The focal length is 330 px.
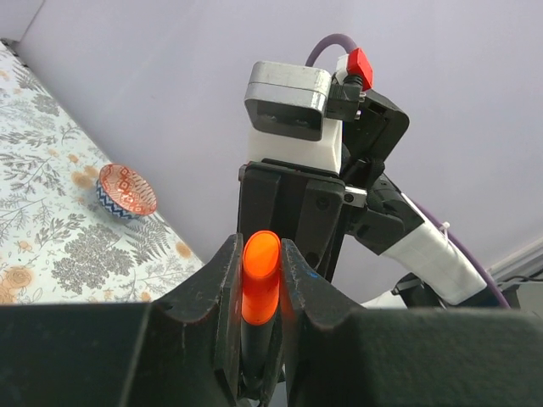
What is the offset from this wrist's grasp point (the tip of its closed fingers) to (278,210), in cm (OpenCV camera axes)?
(1.0, -1.6, 5.1)

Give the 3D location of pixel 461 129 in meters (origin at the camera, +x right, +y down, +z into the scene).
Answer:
(0.366, -0.143, 0.611)

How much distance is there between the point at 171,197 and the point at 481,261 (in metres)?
0.676

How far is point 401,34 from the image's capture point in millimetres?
593

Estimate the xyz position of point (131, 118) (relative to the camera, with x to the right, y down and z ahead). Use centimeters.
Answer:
(-29.7, -19.8, 74.1)

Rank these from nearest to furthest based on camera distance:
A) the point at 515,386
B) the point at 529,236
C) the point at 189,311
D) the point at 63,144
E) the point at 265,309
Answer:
the point at 515,386
the point at 189,311
the point at 265,309
the point at 63,144
the point at 529,236

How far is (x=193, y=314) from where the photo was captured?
69 millimetres

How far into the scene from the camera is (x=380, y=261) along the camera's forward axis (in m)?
0.726

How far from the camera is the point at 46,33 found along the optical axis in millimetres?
735

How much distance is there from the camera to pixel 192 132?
0.721 metres

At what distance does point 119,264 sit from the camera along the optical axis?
1.751 feet

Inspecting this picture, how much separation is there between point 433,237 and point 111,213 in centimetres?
50.7

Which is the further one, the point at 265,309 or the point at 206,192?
the point at 206,192

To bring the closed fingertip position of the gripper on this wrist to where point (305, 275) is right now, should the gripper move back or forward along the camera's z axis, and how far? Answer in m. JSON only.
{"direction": "back", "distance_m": 0.051}

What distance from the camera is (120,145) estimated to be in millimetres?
763

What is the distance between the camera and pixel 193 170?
0.742 m

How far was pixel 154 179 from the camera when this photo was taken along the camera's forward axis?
766mm

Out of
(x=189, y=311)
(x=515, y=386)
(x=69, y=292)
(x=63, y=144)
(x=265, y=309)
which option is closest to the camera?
(x=515, y=386)

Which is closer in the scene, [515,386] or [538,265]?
[515,386]

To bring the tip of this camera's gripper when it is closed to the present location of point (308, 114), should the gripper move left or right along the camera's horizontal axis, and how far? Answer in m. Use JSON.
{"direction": "right", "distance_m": 0.024}

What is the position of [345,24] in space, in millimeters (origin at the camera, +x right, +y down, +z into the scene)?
(149, -336, 607)

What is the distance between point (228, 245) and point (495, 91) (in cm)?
65.9

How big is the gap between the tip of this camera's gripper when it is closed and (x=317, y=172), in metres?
0.075

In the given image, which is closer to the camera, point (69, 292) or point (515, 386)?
point (515, 386)

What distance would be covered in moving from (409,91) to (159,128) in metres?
0.516

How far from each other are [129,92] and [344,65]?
0.668 m

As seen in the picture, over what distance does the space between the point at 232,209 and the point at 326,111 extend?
0.579m
